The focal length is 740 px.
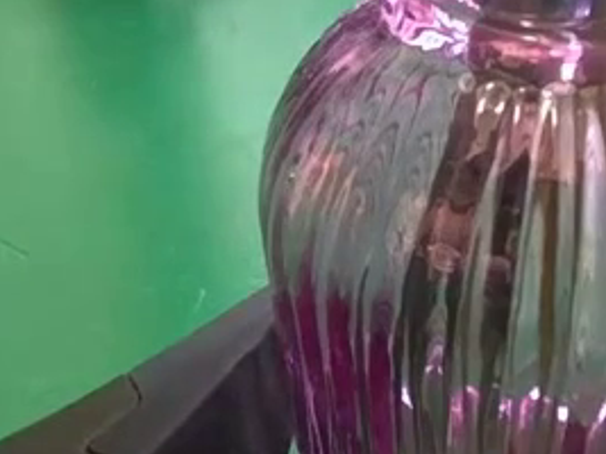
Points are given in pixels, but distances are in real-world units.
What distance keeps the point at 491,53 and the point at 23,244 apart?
0.19 metres

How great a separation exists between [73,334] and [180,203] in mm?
56

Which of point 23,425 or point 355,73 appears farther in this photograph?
point 23,425

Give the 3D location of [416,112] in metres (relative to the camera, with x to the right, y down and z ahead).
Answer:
(0.011, -0.011, 0.069)

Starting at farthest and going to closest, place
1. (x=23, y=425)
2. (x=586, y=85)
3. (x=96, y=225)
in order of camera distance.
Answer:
1. (x=96, y=225)
2. (x=23, y=425)
3. (x=586, y=85)

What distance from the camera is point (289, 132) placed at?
0.269 feet

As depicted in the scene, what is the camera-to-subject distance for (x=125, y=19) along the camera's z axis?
14.30 inches

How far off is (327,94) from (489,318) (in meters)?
0.03

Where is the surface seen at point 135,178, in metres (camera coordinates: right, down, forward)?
(-0.051, -0.016, 0.248)

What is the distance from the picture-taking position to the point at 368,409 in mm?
78

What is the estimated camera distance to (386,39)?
0.07 metres

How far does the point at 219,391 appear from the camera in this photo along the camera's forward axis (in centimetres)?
7.7

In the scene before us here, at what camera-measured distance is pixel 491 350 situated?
0.219ft

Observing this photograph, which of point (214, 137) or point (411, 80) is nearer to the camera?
point (411, 80)

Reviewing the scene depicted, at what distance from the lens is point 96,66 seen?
1.055ft

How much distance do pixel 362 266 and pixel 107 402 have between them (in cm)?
2.7

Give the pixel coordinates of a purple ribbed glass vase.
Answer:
(548, 246)

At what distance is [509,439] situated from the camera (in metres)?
0.07
